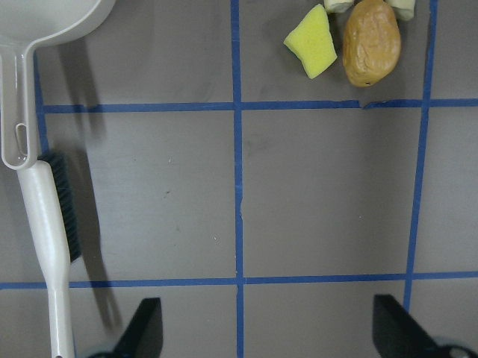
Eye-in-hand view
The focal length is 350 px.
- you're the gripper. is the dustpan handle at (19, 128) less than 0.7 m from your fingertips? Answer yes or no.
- yes
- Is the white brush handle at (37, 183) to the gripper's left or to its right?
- left
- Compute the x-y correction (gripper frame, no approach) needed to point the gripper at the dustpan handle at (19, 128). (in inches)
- left by 9.5 in; up by 3.5 in
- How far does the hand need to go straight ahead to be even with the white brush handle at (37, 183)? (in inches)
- roughly 8.9 in
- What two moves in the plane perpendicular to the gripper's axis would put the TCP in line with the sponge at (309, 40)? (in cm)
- right by 6.3 cm; up by 18.9 cm
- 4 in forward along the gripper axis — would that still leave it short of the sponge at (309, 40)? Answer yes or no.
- yes
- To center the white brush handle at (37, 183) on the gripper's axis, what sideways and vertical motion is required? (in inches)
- left by 9.4 in; up by 1.2 in
